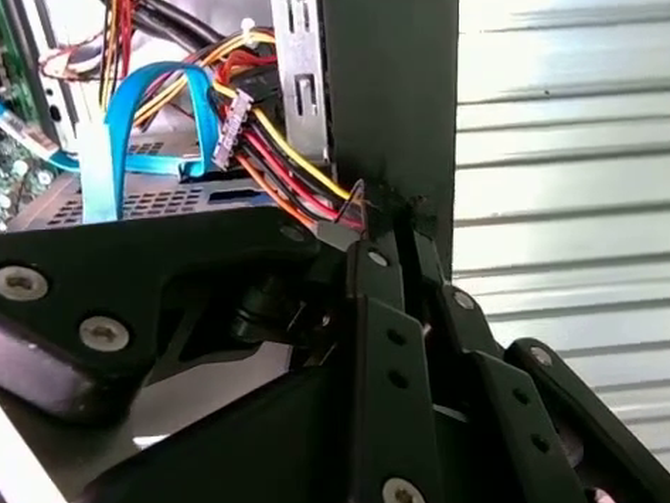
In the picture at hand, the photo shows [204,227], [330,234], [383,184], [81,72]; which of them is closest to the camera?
[204,227]

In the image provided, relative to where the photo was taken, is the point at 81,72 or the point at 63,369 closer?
the point at 63,369

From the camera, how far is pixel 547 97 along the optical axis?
332 mm

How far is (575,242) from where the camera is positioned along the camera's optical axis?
0.380 meters

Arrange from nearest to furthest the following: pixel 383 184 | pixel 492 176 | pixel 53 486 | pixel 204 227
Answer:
pixel 53 486
pixel 204 227
pixel 383 184
pixel 492 176

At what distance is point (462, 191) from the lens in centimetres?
35.8

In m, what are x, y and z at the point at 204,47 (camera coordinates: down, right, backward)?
(-0.087, -0.055, -0.241)

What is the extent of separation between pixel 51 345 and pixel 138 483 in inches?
0.76

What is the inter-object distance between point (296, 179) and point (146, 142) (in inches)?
6.30

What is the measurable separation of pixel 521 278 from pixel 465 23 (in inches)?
6.91

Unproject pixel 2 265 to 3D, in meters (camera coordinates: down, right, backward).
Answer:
(0.002, -0.043, -0.073)

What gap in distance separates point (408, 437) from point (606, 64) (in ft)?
1.052

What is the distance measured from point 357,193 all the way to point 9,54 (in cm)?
23.6

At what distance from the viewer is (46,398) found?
0.066 metres

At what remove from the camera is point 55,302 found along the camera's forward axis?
71 millimetres

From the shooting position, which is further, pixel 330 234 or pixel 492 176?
pixel 492 176

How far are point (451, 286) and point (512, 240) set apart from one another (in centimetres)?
25.8

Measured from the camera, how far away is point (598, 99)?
0.334 m

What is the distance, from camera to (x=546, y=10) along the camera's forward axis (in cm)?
30.9

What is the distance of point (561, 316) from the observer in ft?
1.338

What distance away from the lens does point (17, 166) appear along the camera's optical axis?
311 millimetres

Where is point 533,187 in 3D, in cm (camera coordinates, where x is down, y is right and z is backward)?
(-4.1, 12.7, -35.9)

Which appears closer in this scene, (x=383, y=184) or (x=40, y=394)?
(x=40, y=394)
